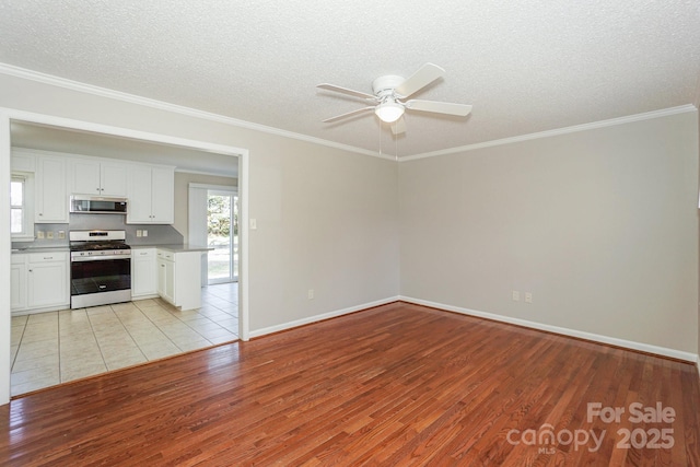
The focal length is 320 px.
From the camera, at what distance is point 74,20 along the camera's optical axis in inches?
72.0

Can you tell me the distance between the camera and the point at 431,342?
3633 millimetres

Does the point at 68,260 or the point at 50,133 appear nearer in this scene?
the point at 50,133

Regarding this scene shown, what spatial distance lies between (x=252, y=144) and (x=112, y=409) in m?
2.72

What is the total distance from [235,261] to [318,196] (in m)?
3.97

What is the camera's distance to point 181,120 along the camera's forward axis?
125 inches

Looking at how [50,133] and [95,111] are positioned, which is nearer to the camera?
[95,111]

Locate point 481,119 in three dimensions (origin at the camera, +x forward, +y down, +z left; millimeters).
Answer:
(3482, -1221, -1414)

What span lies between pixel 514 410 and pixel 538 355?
3.92ft

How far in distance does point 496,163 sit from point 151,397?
14.9 feet

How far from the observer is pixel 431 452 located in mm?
1902

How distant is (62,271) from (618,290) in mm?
7321

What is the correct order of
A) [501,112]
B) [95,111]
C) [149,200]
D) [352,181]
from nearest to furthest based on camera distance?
[95,111], [501,112], [352,181], [149,200]

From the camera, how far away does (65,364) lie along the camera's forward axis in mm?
2990

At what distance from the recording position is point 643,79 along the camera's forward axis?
250 cm

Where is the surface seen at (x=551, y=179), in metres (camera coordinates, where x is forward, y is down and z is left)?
(3.91, -0.65, -2.43)

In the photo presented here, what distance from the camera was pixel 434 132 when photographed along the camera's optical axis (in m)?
4.00

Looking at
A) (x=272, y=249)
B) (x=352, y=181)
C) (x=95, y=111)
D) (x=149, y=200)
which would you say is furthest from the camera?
(x=149, y=200)

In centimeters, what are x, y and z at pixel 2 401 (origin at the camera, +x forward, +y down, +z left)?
(235, 122, 252)

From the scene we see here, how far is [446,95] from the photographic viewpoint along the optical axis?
9.16ft

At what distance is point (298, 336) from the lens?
384 centimetres

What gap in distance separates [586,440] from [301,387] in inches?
77.2

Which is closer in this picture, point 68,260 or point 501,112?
point 501,112
